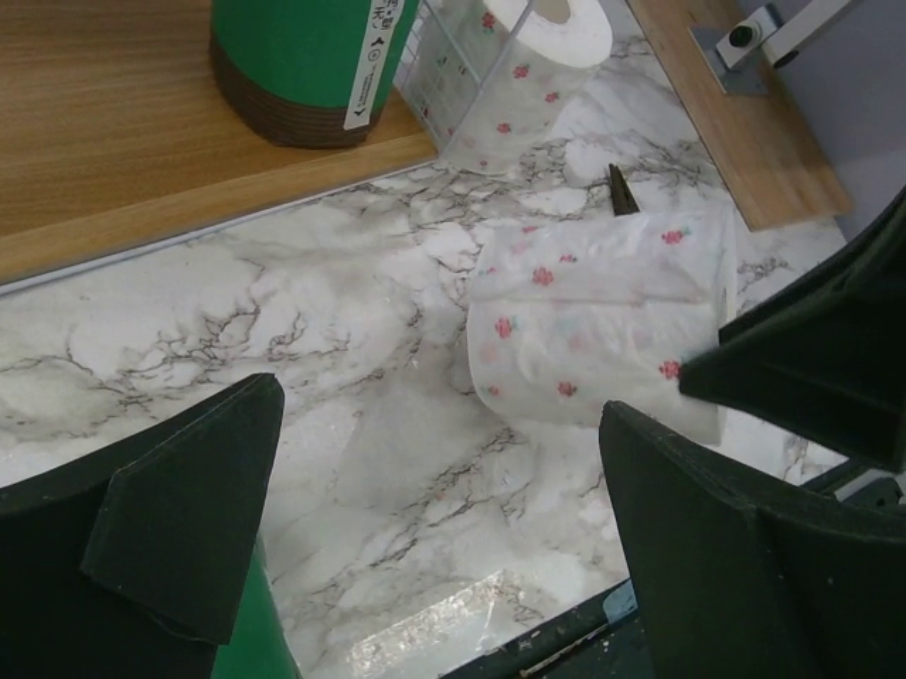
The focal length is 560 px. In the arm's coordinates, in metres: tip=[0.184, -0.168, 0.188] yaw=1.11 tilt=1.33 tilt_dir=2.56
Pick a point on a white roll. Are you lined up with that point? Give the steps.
White roll: at (564, 38)
Where the gripper would land, going straight down: (299, 507)
Offset right in the picture ≈ 0.111 m
Offset up in the picture ≈ 0.284 m
Picture right, in the arm's axes = (cos(yaw), sin(yaw)) = (cos(1.11), sin(1.11)) = (0.445, 0.896)
Picture up, in the arm's axes = (-sin(yaw), cos(yaw)) = (-0.896, 0.445)
Move = offset right × picture right + offset up × picture up = 0.111 × (0.445, 0.896) + 0.284 × (-0.896, 0.445) = (-0.205, 0.226) m
New position = tip + move = (0.184, -0.168) + (-0.205, 0.226) = (-0.021, 0.058) m
Distance to move = √((-0.205)² + 0.226²) = 0.305 m
Lined up (within 0.02 m)? 0.305 ≥ 0.02, so no
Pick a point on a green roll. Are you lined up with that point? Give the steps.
Green roll: at (303, 67)
Where the gripper would land, going straight down: (299, 507)
Offset right in the picture ≈ -0.039 m
Offset up in the picture ≈ 0.223 m
Picture right, in the arm's axes = (cos(yaw), sin(yaw)) = (cos(1.11), sin(1.11)) = (0.445, 0.896)
Picture up, in the arm's axes = (-sin(yaw), cos(yaw)) = (-0.896, 0.445)
Move = offset right × picture right + offset up × picture up = -0.039 × (0.445, 0.896) + 0.223 × (-0.896, 0.445) = (-0.217, 0.064) m
New position = tip + move = (0.184, -0.168) + (-0.217, 0.064) = (-0.033, -0.104) m
Distance to move = √((-0.217)² + 0.064²) = 0.226 m
Lined up (within 0.02 m)? 0.226 ≥ 0.02, so no
